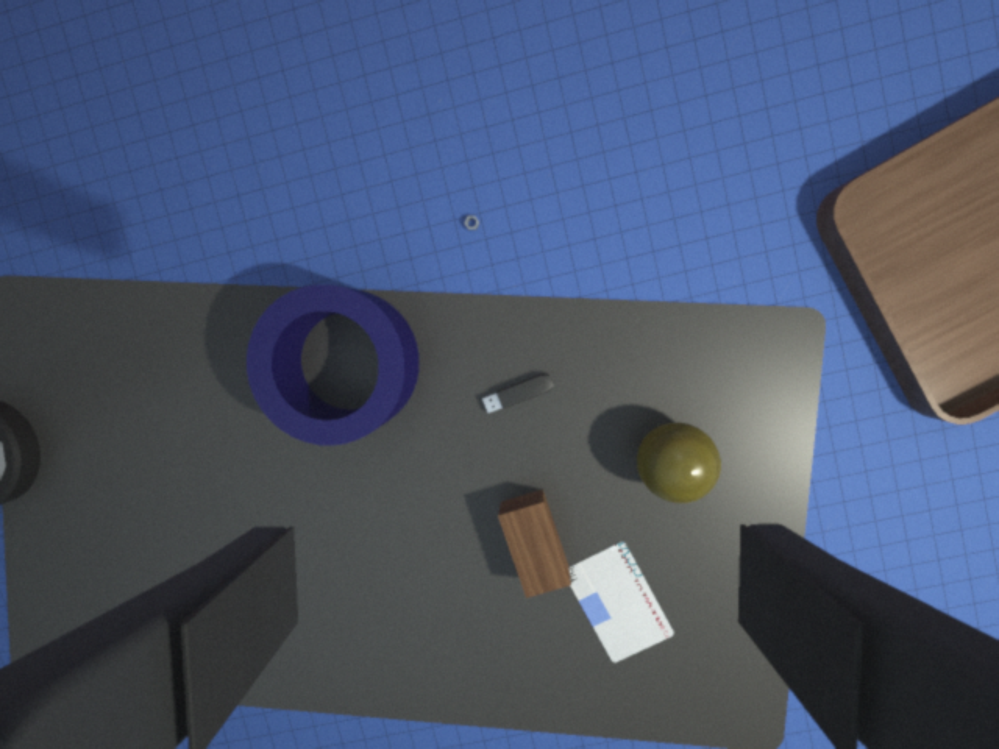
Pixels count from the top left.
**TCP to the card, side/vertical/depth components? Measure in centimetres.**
8.4 centimetres right, 15.8 centimetres down and 28.3 centimetres forward in the hand's frame.

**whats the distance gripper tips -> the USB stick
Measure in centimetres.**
It's 27.7 centimetres.

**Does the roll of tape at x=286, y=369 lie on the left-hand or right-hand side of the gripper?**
The roll of tape? left.

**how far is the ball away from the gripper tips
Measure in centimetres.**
The fingertips are 25.3 centimetres from the ball.

